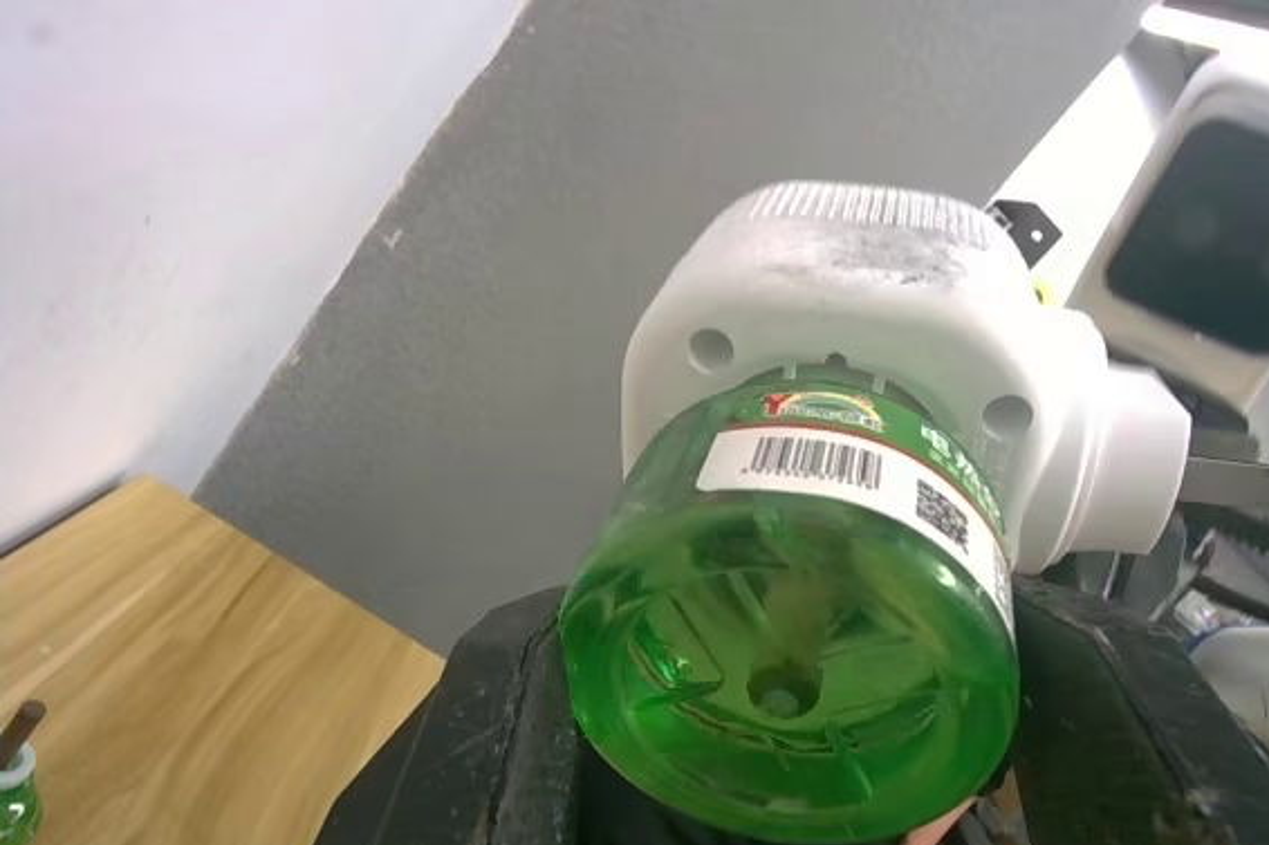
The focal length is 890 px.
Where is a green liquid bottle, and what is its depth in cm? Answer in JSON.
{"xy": [785, 626], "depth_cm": 8.4}
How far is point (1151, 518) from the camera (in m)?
0.16
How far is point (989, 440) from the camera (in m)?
0.10
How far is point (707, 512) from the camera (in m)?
0.08
